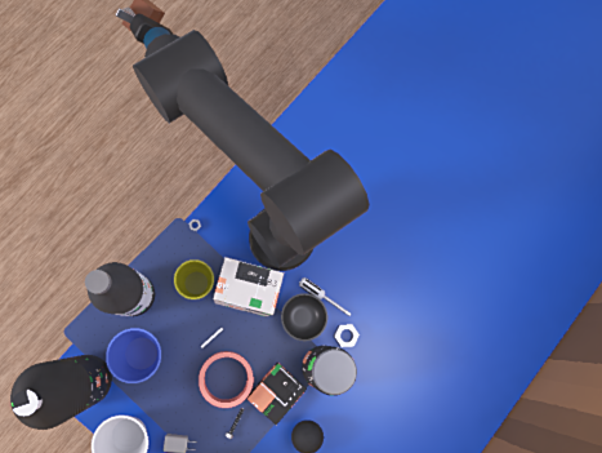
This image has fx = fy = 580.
> Quick one: depth of the bottle at pixel (59, 390)? (in inches) Round it.
The bottle at pixel (59, 390) sits about 29 inches away.
> Camera-to-spot at (148, 9) range? (in inches) Round it.
38 inches, roughly.
> Please tell me the depth of the ball at pixel (307, 436) as seen from the camera. (in inches) Round it.
38 inches or so.
